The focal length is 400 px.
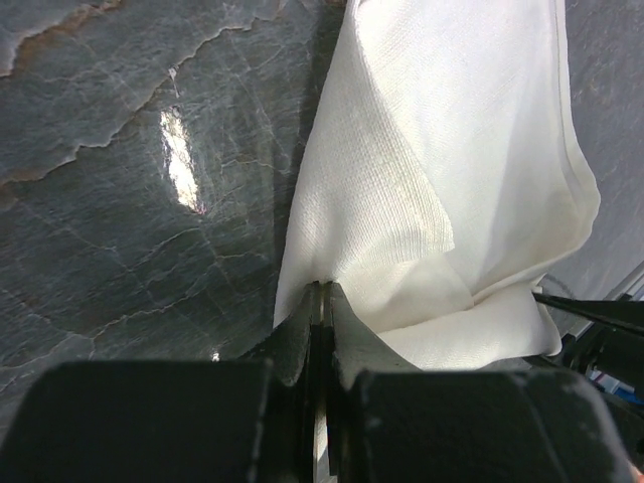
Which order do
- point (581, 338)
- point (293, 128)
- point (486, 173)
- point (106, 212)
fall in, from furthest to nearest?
1. point (581, 338)
2. point (486, 173)
3. point (293, 128)
4. point (106, 212)

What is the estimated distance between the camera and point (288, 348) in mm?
85

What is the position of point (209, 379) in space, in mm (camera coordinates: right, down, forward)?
(-10, 12, 33)

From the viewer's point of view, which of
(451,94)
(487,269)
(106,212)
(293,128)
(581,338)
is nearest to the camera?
(106,212)

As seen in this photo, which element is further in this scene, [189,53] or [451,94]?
[451,94]

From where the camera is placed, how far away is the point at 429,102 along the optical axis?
16.2cm

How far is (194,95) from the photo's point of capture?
0.10 m

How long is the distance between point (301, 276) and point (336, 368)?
70 millimetres

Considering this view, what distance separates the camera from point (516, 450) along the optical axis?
0.03 m

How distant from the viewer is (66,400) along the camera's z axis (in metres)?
0.03

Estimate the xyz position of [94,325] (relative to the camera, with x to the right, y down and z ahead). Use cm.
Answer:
(-6.4, 2.3, 10.7)

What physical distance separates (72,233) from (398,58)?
4.74 inches

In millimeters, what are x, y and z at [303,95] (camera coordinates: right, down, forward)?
(-8, -47, 125)

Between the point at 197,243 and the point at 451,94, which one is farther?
the point at 451,94

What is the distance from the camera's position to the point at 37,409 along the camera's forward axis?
0.03m

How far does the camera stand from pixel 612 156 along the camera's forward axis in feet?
1.08

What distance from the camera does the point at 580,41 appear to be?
22.9 cm

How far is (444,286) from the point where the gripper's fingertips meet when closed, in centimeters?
8.5

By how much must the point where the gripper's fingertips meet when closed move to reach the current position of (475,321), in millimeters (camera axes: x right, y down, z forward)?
(80, 23, 59)

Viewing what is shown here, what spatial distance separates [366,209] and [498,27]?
0.373ft

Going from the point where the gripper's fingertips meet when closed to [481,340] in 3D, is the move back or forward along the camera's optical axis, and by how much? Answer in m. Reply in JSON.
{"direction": "forward", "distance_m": 0.053}

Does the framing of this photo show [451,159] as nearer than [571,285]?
Yes

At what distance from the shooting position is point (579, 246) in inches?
10.33

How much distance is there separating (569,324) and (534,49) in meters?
0.33

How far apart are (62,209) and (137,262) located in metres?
0.02

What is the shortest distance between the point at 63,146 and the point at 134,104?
0.02 meters

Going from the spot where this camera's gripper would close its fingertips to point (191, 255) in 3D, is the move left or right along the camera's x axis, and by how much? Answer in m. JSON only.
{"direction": "left", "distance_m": 0.039}
